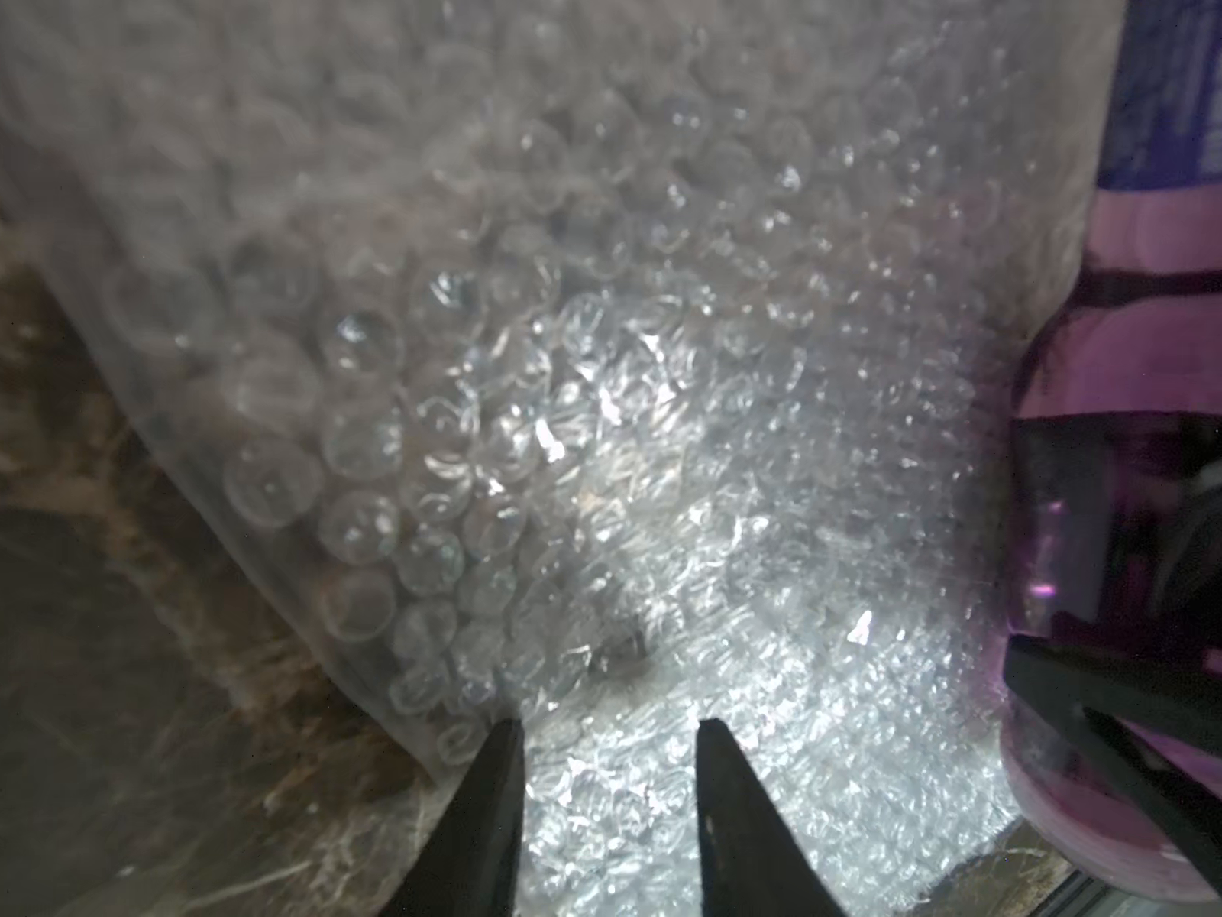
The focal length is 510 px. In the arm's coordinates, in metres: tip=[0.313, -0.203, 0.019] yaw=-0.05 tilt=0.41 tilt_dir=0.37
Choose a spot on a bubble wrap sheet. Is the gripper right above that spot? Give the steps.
Bubble wrap sheet: at (556, 307)
Spot straight below the gripper: (593, 714)
Gap right in the picture ≈ -0.006 m
Gap up in the picture ≈ 0.074 m
Picture right, in the arm's axes = (cos(yaw), sin(yaw)) = (cos(-0.05), sin(-0.05)) = (0.999, -0.050)
Picture up, in the arm's axes = (-sin(yaw), cos(yaw)) = (0.050, 0.999)
Move = gap right × picture right + gap up × picture up = -0.006 × (0.999, -0.050) + 0.074 × (0.050, 0.999) = (-0.002, 0.074) m
New position = tip + move = (0.313, -0.203) + (-0.002, 0.074) = (0.311, -0.129) m
Distance to move = √((-0.002)² + 0.074²) = 0.074 m
Lined up (within 0.02 m)? 0.074 ≥ 0.02, so no
